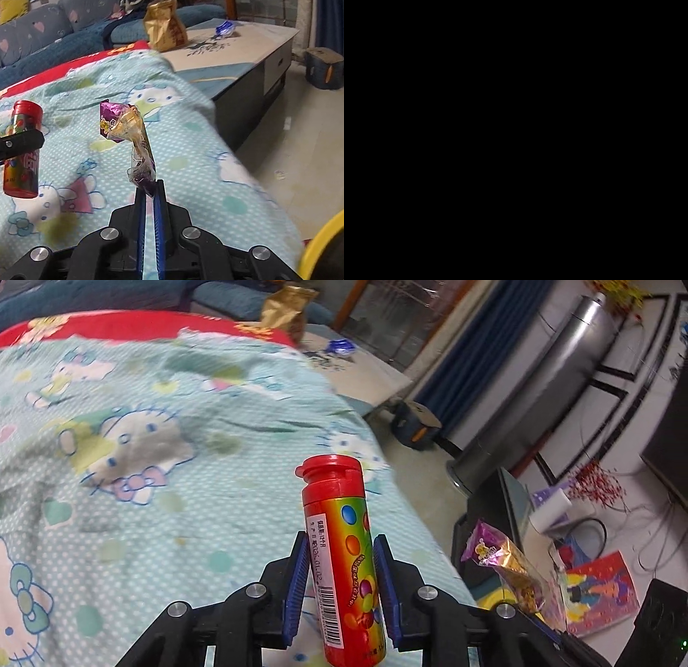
Of the spot at pixel (295, 41) and the spot at pixel (52, 189), nearest the camera position is the spot at pixel (52, 189).
Of the spot at pixel (111, 6) and the spot at pixel (193, 13), nearest the camera position is the spot at pixel (193, 13).
Of the spot at pixel (86, 117) and the spot at pixel (292, 237), nearest the camera position is the spot at pixel (292, 237).
The image puts the spot at pixel (207, 63) at a depth of 82 centimetres.
distance from the spot at pixel (111, 6) to the spot at pixel (52, 189) is roughly 305 centimetres
